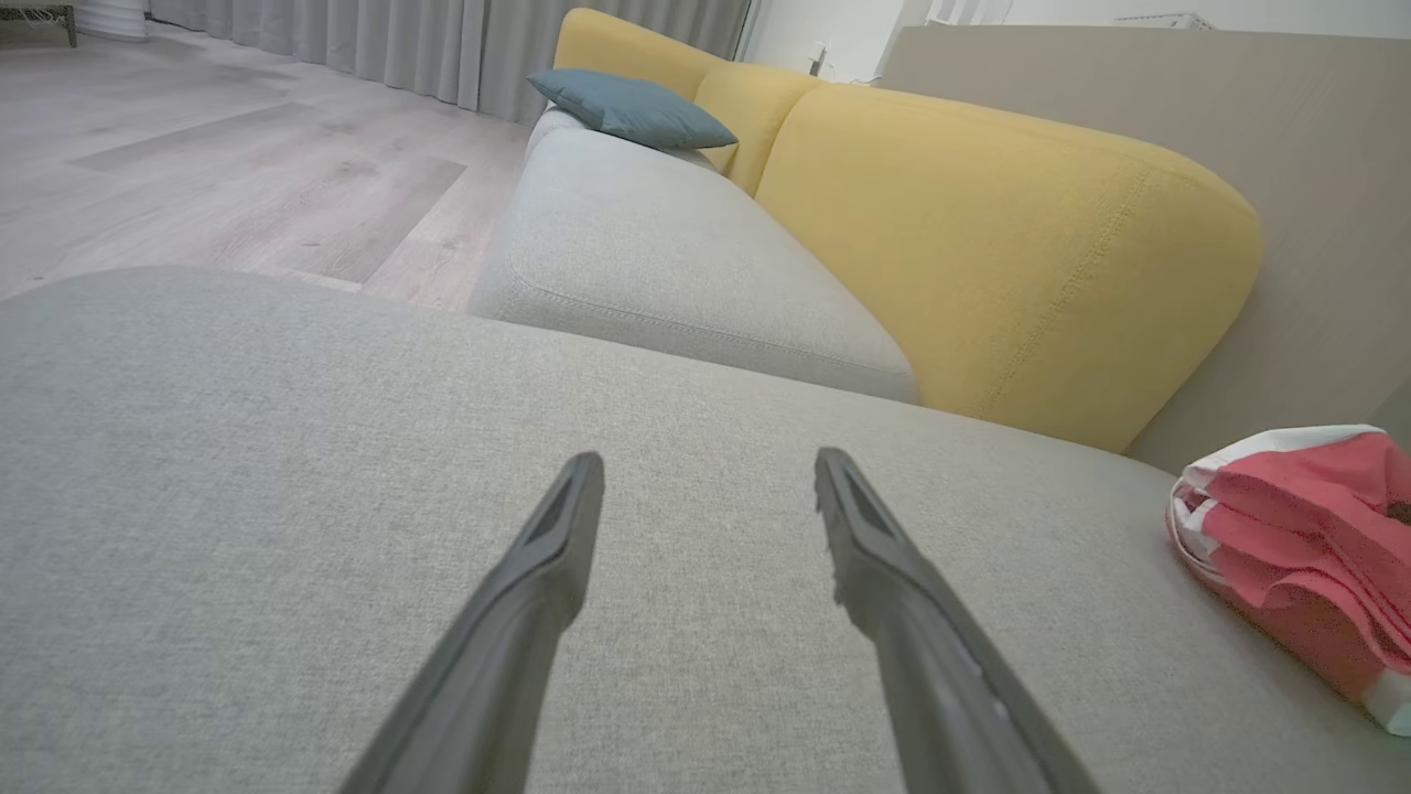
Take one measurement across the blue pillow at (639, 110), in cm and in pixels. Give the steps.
Actual size ≈ 66.4 cm
Edges: (529, 76), (737, 141)
Size in pixels = √((737 - 529)² + (141 - 76)²) = 218 px
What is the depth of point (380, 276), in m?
1.144
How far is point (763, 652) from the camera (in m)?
0.210
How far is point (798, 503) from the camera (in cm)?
29.2
